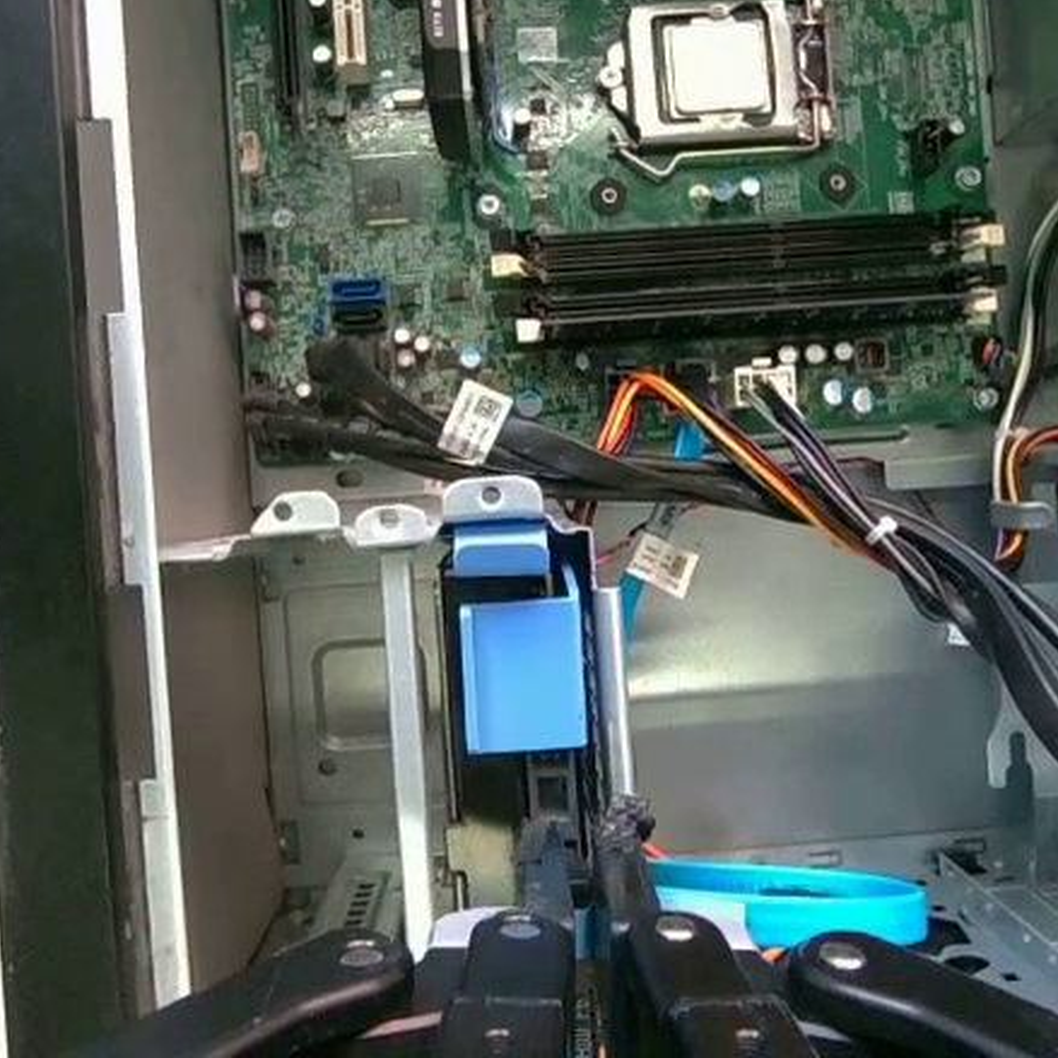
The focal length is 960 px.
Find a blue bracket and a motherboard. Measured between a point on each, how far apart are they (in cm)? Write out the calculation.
Blue bracket: pixel (524, 647), depth ≈ 16.7 cm
Motherboard: pixel (565, 143), depth ≈ 30.9 cm
Offset across the image ≈ 14.1 cm
Depth offset = 30.9 - 16.7 = 14.2 cm
Total distance = sqrt(offset across the image^2 + depth offset^2) = sqrt(14.1^2 + 14.2^2) = 20.0 cm
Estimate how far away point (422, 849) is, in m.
0.170
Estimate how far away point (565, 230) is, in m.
0.308
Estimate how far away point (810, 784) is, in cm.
32.7
